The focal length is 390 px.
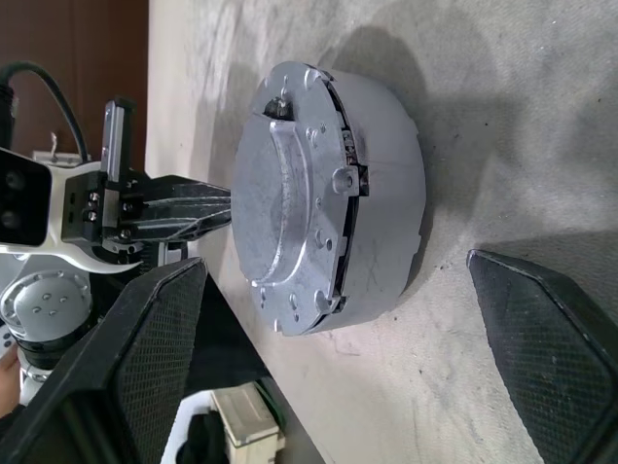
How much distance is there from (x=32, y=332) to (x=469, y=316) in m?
0.285

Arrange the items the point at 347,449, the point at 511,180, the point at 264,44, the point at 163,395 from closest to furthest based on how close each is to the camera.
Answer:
the point at 163,395, the point at 511,180, the point at 347,449, the point at 264,44

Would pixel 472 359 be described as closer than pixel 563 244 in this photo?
No

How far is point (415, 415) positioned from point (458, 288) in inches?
2.04

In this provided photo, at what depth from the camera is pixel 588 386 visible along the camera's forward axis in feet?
0.200

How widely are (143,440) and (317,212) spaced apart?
0.061m

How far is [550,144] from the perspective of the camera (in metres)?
0.084

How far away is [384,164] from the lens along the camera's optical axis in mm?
94

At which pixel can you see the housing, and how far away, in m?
(382, 193), 0.093 m

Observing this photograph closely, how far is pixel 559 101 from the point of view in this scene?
82 millimetres

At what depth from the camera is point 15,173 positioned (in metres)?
0.171

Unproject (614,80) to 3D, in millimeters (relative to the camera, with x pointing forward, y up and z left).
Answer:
(73, 29, -58)

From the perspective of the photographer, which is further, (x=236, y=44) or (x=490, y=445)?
(x=236, y=44)

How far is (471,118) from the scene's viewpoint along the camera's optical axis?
0.099 meters

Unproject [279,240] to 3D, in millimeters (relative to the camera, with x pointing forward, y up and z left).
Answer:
(106, -2, 8)

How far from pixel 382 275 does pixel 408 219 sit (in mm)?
16

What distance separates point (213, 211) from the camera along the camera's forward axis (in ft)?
0.573

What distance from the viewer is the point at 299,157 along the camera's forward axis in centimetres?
10.3
